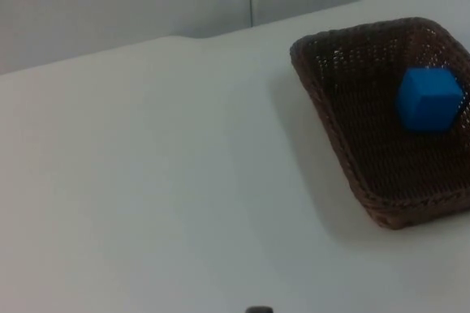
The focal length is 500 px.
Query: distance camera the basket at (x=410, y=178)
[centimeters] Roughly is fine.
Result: 53 cm.
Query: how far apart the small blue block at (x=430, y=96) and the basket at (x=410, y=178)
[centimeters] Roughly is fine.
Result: 9 cm.
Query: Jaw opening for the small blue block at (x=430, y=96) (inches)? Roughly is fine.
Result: 3 in.
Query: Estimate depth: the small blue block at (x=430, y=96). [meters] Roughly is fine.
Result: 0.53 m.
